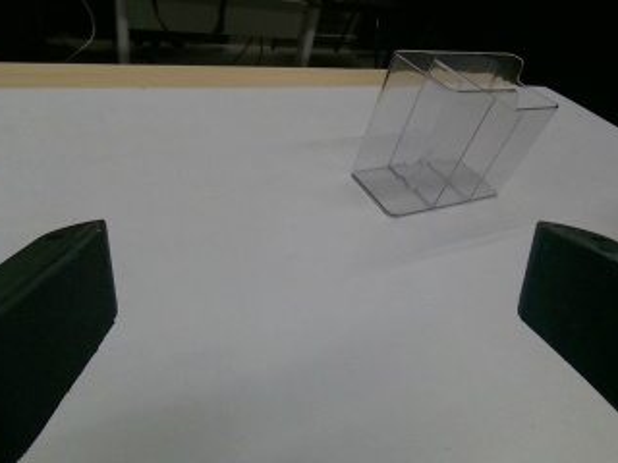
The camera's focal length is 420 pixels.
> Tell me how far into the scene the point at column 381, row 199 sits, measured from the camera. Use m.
0.319 meters
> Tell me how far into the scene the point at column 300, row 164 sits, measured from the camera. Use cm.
34.0 centimeters
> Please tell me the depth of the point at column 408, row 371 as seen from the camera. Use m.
0.220 meters
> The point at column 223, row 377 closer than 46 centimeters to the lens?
yes
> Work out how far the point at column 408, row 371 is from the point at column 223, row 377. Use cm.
9.5 centimeters
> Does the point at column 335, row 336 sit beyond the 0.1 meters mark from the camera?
yes
